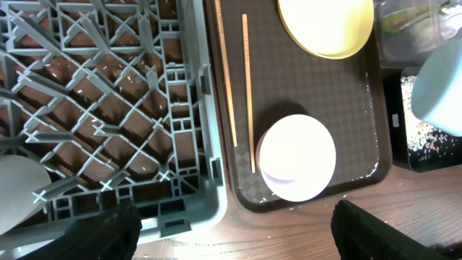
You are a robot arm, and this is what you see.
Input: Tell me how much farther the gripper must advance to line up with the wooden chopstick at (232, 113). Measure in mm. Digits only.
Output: 249
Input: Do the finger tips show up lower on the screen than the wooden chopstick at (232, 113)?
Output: yes
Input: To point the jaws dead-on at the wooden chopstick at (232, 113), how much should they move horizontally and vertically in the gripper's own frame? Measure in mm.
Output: left 1 / down 56
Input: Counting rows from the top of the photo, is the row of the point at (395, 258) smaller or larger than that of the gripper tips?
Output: larger
